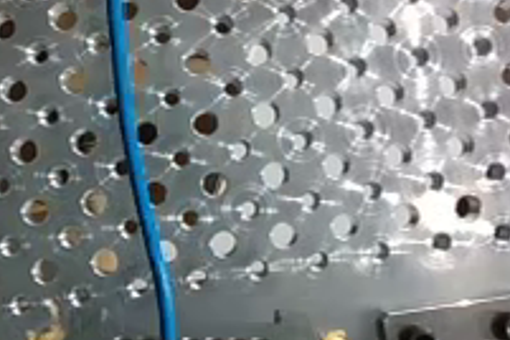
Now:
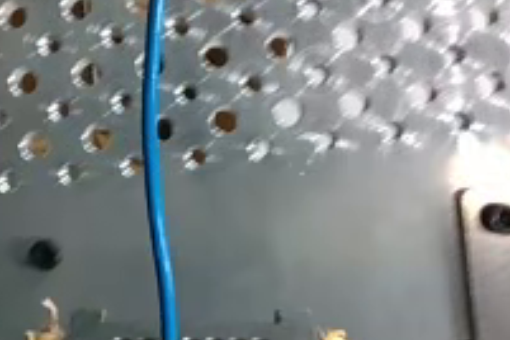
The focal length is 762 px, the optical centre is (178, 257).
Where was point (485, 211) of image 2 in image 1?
[404, 336]
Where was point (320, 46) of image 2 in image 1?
[251, 184]
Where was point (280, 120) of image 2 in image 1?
[216, 251]
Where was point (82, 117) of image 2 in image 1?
[31, 253]
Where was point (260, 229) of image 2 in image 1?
out of view
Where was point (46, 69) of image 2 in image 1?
out of view
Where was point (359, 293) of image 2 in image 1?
out of view
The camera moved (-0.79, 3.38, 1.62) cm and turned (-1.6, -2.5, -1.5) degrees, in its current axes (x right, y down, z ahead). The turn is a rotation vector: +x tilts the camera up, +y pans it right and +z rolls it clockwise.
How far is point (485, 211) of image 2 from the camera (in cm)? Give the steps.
Same point in image 1: (404, 336)
Lens distortion: small
Without the rotation = (404, 336) rotated by (1.6, 2.5, 1.5) degrees = (438, 322)
Shift in y = 322 - 211 = 111 px
Pixels from centre = 322 - 257 = 65 px
Depth = (focal length × move down - pixels from centre × move ahead) / shift = (762 × 3.38 - 65 × 1.62) / 111 = (2575.56 - 105.3) / 111 = 2470.26 / 111 = 22.3 cm
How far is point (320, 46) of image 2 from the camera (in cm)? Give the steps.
Same point in image 1: (251, 184)
Lens distortion: small
Without the rotation = (251, 184) rotated by (1.6, 2.5, 1.5) degrees = (287, 164)
Shift in y = 164 - 46 = 118 px
Pixels from centre = 164 - 257 = -93 px
Depth = (focal length × move down - pixels from centre × move ahead) / shift = (762 × 3.38 - (-93) × 1.62) / 118 = (2575.56 - (-150.66)) / 118 = 2726.22 / 118 = 23.1 cm
